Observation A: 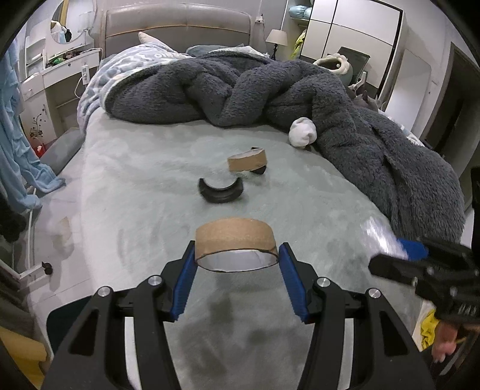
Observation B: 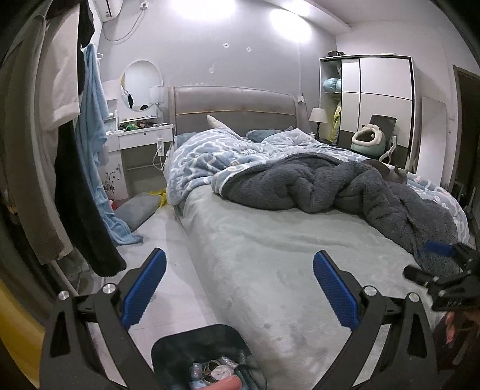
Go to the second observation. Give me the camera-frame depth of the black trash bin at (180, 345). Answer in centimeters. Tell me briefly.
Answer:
Somewhere near 32.2 centimetres.
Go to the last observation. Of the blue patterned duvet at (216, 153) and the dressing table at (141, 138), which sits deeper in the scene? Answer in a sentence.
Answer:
The dressing table is the more distant one.
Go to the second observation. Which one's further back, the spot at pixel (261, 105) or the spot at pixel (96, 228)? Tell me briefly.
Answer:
Farther: the spot at pixel (261, 105)
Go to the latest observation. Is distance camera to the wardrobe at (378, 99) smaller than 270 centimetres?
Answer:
Yep.
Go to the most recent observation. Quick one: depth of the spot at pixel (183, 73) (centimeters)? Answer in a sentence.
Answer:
That's 152.5 centimetres.
